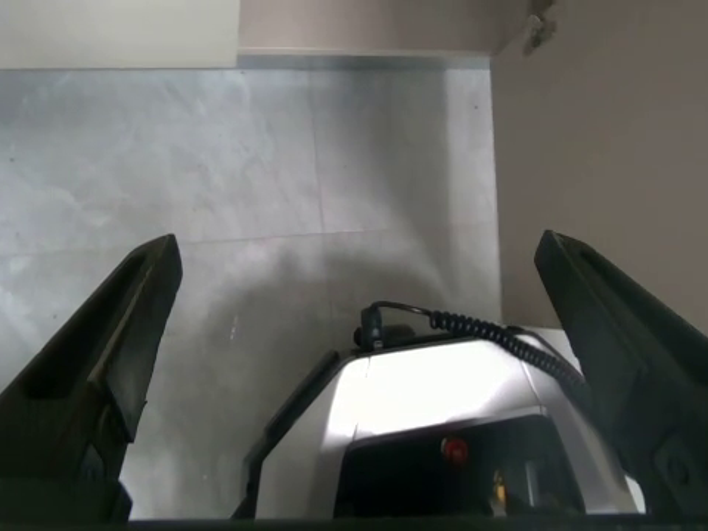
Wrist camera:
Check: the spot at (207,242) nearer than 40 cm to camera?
no
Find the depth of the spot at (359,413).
51.5 cm
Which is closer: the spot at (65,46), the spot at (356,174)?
the spot at (65,46)
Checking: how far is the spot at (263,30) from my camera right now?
62.1 cm
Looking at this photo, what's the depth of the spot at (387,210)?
79.6 cm
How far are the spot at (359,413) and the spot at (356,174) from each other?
41.0 cm
